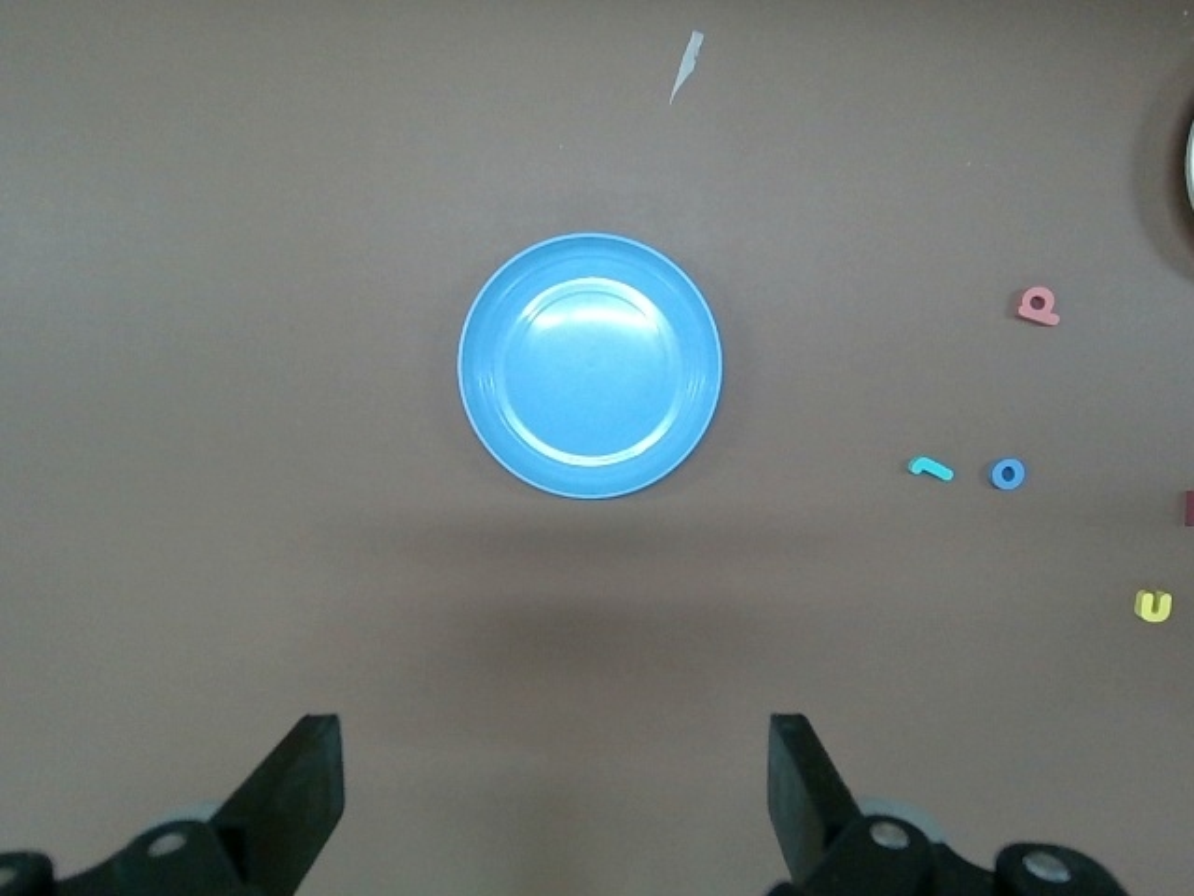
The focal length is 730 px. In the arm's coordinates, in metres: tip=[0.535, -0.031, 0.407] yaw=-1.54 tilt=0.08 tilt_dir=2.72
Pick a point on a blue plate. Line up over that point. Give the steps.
Blue plate: at (592, 364)
Going straight down, the gripper lands at: (607, 454)
Gap right in the image ≈ -0.011 m
Gap up in the image ≈ 0.069 m
Image right, in the arm's axes = (cos(yaw), sin(yaw)) = (cos(-1.54), sin(-1.54)) = (0.031, -1.000)
Image up, in the arm's axes = (-sin(yaw), cos(yaw)) = (1.000, 0.031)
Move = gap right * image right + gap up * image up = -0.011 * (0.031, -1.000) + 0.069 * (1.000, 0.031) = (0.069, 0.013) m
Target = tip + move = (0.535, -0.031) + (0.069, 0.013) = (0.604, -0.018) m
Distance to move = sqrt(0.069^2 + 0.013^2) = 0.070 m
Lined up to begin with (within 0.02 m)? 0.070 >= 0.02, so no
